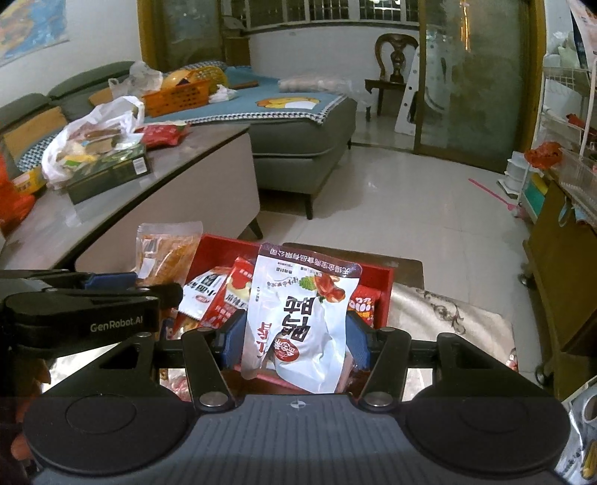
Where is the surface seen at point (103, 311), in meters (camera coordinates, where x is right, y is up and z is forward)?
(-0.082, -0.025, 0.096)

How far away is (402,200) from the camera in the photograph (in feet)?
3.73

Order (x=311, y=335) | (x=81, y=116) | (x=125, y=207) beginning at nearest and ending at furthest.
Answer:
(x=311, y=335) → (x=125, y=207) → (x=81, y=116)

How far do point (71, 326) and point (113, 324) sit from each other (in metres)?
0.02

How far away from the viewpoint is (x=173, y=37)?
1.72 metres

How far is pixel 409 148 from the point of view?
1680mm

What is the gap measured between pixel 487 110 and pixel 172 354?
6.329 ft

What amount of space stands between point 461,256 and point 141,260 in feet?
3.08

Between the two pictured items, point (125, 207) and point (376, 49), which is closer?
point (125, 207)

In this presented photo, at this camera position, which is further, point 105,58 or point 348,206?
point 105,58

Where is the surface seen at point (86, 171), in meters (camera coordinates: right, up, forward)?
(-0.443, 0.171, 0.443)

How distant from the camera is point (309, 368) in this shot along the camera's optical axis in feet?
0.42

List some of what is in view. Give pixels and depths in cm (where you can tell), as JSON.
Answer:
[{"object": "white snack bag", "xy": [302, 320], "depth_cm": 13.8}, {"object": "orange pouch", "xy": [168, 250], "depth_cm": 19.3}, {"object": "shiny patterned cloth", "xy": [447, 317], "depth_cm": 35.1}, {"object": "wooden cabinet", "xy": [560, 269]}]

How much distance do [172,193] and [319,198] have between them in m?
0.75

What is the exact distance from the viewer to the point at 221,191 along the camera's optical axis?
2.217 feet

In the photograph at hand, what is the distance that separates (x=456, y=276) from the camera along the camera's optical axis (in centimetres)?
77.2

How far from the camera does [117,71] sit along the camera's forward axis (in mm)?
1331

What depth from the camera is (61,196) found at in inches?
19.26
